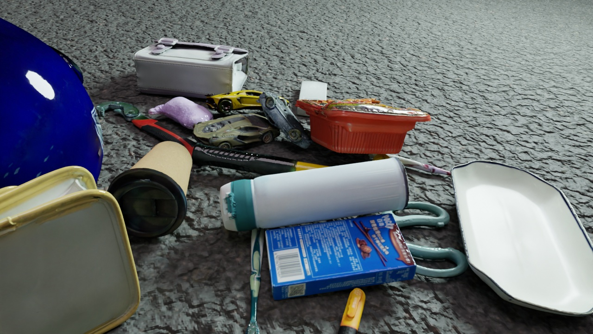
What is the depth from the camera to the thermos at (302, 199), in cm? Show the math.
Opposite edges: (220, 208), (407, 182)
Actual span across the line of sight ≈ 23.2 cm
Span in the image = sqrt((407 - 220)^2 + (208 - 182)^2) = 189 px
Focal length ≈ 430 px
Distance = focal length * actual span / span in the image = 430 * 23.2 / 189 = 52.8 cm
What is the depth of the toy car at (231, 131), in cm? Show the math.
Opposite edges: (194, 137), (272, 125)
Actual span across the line of sight ≈ 13.2 cm
Span in the image = sqrt((272 - 194)^2 + (137 - 125)^2) = 79 px
Distance = focal length * actual span / span in the image = 430 * 13.2 / 79 = 71.8 cm
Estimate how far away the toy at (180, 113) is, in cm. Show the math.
Opposite edges: (148, 111), (212, 118)
Actual span across the line of sight ≈ 11.4 cm
Span in the image = sqrt((212 - 148)^2 + (118 - 111)^2) = 64 px
Distance = focal length * actual span / span in the image = 430 * 11.4 / 64 = 76.6 cm
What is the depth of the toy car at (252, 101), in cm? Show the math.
Opposite edges: (208, 107), (283, 97)
Actual span across the line of sight ≈ 13.9 cm
Span in the image = sqrt((283 - 208)^2 + (107 - 97)^2) = 76 px
Distance = focal length * actual span / span in the image = 430 * 13.9 / 76 = 78.6 cm
